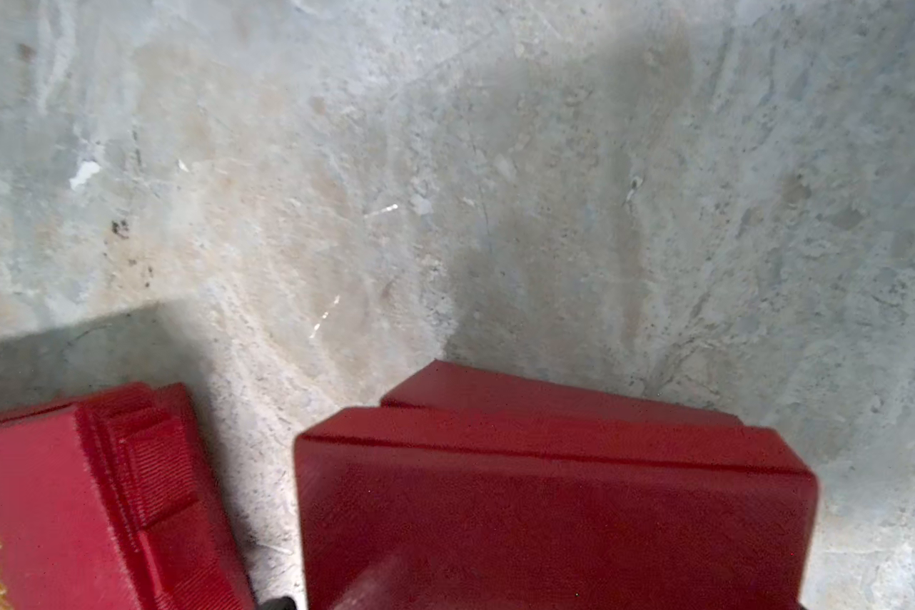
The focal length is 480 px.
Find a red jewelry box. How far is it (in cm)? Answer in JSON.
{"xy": [564, 601], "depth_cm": 7.4}
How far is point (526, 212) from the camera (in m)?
0.122
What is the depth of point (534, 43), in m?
0.115
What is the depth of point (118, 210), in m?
0.138
